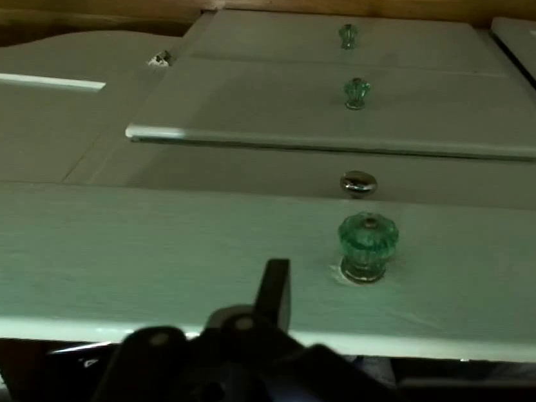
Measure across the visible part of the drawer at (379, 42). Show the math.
Actual size ≈ 44.0 cm
Opposite edges: (203, 32), (486, 49)
Apparent size = √((486 - 203)² + (49 - 32)²) = 284 px
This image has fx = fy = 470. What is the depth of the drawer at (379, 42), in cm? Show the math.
Distance from the camera = focal length × actual size / apparent size = 470 × 44.0 / 284 = 72.8 cm
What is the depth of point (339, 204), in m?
0.292
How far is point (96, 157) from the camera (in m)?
0.449
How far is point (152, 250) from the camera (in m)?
0.251
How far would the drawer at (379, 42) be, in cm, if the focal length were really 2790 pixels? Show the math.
Distance from the camera = focal length × actual size / apparent size = 2790 × 44.0 / 284 = 432.3 cm
